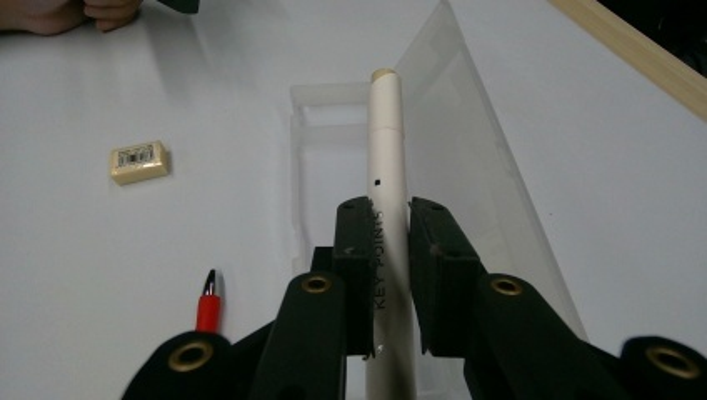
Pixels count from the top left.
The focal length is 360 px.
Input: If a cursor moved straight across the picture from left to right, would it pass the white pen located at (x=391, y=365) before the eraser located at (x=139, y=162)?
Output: No.
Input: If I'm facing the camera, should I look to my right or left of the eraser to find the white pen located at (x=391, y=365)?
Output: Left.
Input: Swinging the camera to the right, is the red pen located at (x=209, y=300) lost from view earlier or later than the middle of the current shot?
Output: Earlier.
